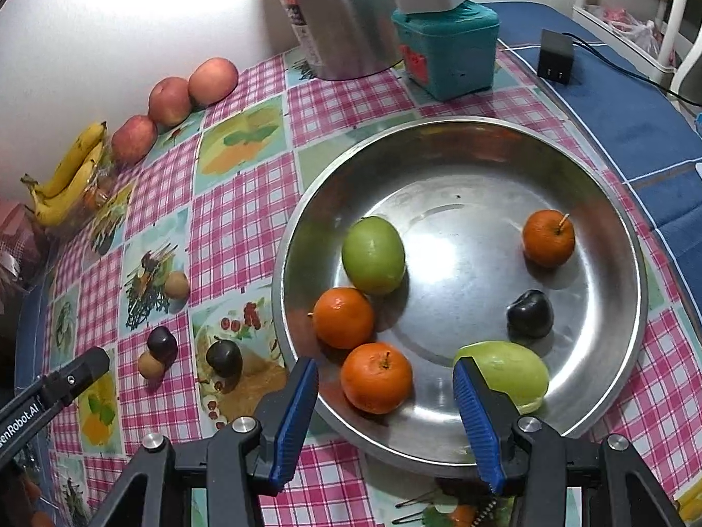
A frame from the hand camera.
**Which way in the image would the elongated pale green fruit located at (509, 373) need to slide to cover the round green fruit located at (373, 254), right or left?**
left

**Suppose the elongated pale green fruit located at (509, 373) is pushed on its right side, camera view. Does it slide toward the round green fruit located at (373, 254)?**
yes

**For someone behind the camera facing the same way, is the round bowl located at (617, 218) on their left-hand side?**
no

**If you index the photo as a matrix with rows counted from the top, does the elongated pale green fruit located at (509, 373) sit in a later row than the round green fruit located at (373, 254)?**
yes

